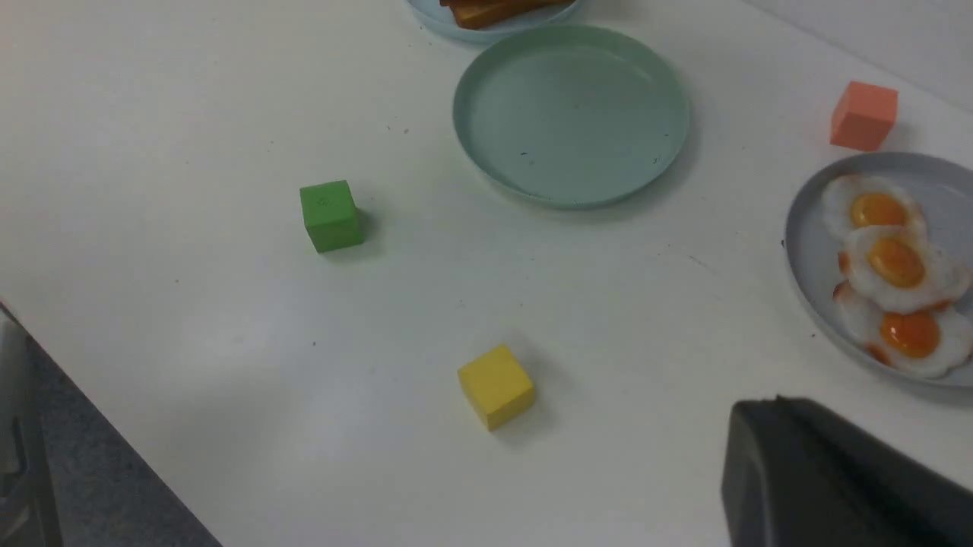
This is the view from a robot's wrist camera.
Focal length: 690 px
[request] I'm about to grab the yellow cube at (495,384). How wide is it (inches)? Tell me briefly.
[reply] Looks like 1.5 in.
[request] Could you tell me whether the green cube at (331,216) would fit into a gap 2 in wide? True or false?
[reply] true
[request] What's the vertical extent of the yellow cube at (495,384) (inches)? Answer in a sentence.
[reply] It's 1.4 in tall.
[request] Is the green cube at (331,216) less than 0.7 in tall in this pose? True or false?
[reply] false
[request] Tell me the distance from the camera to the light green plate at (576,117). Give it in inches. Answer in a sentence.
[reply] That's 22.3 in.
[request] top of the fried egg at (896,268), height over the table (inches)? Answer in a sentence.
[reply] Its top is 0.9 in up.
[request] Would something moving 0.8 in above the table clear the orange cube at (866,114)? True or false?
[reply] false
